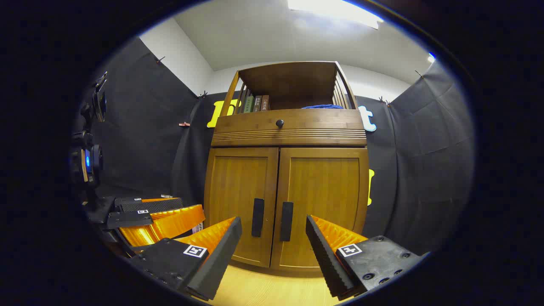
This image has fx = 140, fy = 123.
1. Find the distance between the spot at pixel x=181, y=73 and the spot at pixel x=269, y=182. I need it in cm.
That's roughly 198.0 cm.
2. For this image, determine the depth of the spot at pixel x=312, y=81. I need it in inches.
I'd say 27.8 in.
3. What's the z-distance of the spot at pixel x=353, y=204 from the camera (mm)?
Its depth is about 320 mm.
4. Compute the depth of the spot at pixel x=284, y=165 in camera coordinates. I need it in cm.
It's 40.0 cm away.
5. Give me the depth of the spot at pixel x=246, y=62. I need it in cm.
Maybe 175.4 cm.
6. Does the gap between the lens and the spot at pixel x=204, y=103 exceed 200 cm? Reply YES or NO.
NO
